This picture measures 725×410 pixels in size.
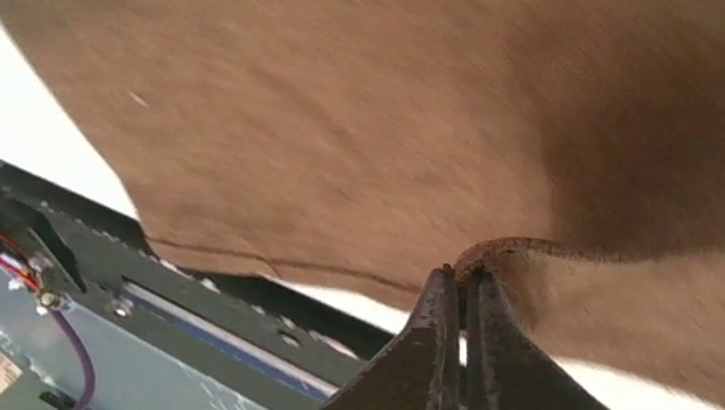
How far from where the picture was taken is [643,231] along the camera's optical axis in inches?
5.80

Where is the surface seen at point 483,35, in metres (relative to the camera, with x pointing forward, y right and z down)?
(0.139, 0.024, -0.034)

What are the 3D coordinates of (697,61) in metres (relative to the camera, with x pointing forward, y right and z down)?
(0.113, 0.056, -0.024)

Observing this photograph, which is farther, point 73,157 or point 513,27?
point 73,157

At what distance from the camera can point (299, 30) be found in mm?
171

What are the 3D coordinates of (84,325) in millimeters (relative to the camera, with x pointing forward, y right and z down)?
(555, -200, 88)

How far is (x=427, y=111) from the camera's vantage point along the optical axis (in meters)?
0.163

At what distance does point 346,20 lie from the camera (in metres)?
0.159

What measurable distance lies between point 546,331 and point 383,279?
58 millimetres

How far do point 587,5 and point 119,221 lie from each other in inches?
11.82

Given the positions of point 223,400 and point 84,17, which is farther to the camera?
point 223,400

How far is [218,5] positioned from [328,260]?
0.305 ft

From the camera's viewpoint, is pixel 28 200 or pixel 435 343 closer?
pixel 435 343

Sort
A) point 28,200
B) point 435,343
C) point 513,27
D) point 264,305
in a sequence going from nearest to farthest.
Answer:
point 435,343, point 513,27, point 264,305, point 28,200

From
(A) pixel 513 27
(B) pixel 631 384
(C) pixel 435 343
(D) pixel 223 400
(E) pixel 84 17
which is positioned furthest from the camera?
(D) pixel 223 400

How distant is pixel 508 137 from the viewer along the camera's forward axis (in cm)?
15.4

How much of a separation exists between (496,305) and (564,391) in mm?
37

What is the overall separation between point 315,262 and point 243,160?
4.2cm

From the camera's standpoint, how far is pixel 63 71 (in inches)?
9.50

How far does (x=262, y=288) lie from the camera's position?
0.323 m

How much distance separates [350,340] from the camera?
30.2 centimetres

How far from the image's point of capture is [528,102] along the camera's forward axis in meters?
0.143

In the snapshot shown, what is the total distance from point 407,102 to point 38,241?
335 millimetres
